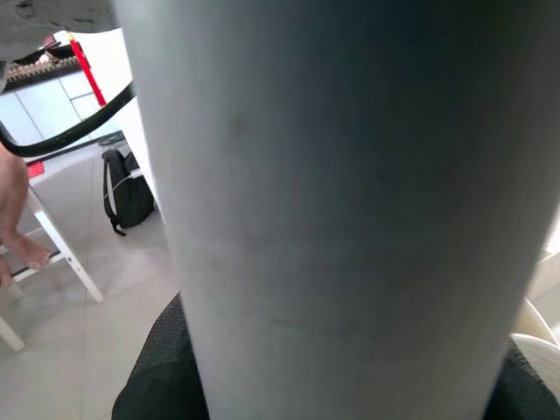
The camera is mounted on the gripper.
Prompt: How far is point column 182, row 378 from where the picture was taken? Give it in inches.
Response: 2.6 in

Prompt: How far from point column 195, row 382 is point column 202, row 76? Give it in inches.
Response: 2.1 in

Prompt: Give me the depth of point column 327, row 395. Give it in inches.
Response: 2.3 in

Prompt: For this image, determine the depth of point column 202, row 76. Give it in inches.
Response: 1.9 in

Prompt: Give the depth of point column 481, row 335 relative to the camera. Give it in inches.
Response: 2.3 in

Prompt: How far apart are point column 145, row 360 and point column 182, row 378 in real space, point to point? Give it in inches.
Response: 0.3 in

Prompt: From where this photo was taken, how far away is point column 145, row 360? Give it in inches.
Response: 2.6 in

